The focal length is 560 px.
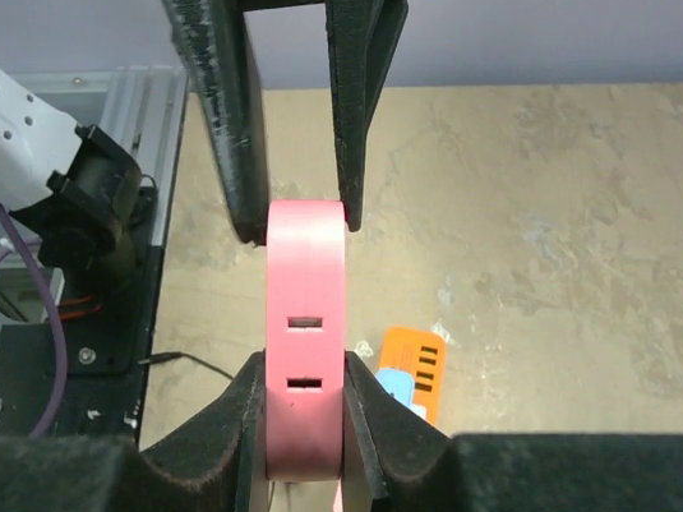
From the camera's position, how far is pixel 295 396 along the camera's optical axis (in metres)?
0.100

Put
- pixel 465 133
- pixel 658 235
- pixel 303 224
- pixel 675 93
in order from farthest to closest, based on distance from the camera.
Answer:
1. pixel 675 93
2. pixel 465 133
3. pixel 658 235
4. pixel 303 224

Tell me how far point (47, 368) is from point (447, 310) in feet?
1.118

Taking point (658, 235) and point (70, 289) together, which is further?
point (658, 235)

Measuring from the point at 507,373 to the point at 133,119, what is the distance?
47.2 centimetres

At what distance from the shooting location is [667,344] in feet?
1.601

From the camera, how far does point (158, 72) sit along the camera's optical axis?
65.8cm

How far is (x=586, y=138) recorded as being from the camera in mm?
627

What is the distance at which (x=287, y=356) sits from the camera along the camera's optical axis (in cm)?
11.1

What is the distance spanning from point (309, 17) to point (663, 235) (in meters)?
0.432

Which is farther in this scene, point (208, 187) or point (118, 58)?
point (118, 58)

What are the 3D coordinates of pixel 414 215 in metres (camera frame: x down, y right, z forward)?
(-0.040, 0.071, 0.557)

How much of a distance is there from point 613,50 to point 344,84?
0.683 meters

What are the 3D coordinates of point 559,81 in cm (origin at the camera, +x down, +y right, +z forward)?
(-22.0, 27.4, 71.2)

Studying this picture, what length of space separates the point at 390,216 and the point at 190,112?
264 mm

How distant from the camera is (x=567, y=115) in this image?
0.646 meters

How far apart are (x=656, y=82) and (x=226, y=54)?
29.85 inches

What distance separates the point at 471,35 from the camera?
65.1cm

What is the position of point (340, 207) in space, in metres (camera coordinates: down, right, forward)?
(-0.010, 0.000, 0.118)

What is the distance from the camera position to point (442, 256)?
0.530 metres

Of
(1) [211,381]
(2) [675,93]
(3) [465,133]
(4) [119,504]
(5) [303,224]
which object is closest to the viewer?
(4) [119,504]

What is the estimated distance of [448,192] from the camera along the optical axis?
1.891 feet

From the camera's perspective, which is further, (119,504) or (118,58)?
(118,58)
